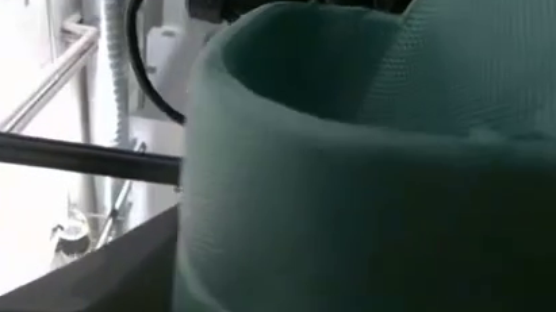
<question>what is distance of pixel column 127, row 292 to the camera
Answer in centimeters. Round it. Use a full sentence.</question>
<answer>The range from the camera to pixel column 127, row 292 is 7 cm.</answer>
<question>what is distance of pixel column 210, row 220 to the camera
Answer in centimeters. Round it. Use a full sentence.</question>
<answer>The range from the camera to pixel column 210, row 220 is 6 cm.</answer>
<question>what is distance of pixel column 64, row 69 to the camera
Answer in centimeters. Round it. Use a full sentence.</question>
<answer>The range from the camera to pixel column 64, row 69 is 400 cm.</answer>
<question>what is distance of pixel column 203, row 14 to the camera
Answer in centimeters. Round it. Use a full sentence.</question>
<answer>The range from the camera to pixel column 203, row 14 is 21 cm.</answer>
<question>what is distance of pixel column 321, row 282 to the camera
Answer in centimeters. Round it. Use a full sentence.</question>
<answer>The range from the camera to pixel column 321, row 282 is 5 cm.</answer>
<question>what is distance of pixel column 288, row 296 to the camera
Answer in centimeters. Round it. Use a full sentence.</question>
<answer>The range from the camera to pixel column 288, row 296 is 6 cm.</answer>
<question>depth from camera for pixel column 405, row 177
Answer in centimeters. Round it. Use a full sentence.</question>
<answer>As far as I can tell, pixel column 405, row 177 is 5 cm from the camera.</answer>
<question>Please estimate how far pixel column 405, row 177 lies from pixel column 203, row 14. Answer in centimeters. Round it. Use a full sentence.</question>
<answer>The estimated distance from pixel column 203, row 14 to pixel column 405, row 177 is 18 cm.</answer>
